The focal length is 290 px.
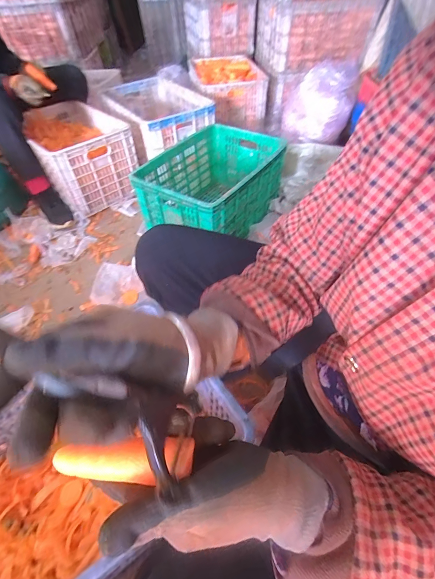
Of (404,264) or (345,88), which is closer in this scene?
(404,264)

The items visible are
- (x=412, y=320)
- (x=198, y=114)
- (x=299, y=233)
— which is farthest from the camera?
(x=198, y=114)

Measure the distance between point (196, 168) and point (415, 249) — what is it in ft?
3.716

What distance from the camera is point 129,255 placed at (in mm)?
1069

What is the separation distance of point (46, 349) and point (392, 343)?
9.08 inches

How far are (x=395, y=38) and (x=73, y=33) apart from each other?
1.859m

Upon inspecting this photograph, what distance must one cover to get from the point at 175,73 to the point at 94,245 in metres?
1.607

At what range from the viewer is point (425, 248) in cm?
19.6

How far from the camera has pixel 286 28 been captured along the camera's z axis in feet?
4.460

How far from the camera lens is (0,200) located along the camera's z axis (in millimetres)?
1112

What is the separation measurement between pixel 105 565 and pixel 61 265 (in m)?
0.929

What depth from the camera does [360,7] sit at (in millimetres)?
1357

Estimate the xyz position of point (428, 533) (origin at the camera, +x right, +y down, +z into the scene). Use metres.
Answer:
(0.142, 0.163, 0.195)

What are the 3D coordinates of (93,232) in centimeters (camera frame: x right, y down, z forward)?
(-49.3, -22.8, 116.2)

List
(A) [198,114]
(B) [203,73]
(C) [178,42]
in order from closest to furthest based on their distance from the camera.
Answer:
1. (A) [198,114]
2. (B) [203,73]
3. (C) [178,42]

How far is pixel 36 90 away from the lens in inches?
42.71

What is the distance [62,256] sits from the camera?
1.082m

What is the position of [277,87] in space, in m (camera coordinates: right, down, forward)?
(0.313, -1.056, 1.522)

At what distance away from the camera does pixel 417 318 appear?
20.0 centimetres

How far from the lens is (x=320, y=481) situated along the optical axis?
0.706 ft

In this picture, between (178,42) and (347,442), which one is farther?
(178,42)

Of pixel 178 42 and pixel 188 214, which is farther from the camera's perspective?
pixel 178 42

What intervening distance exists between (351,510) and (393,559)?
31 mm
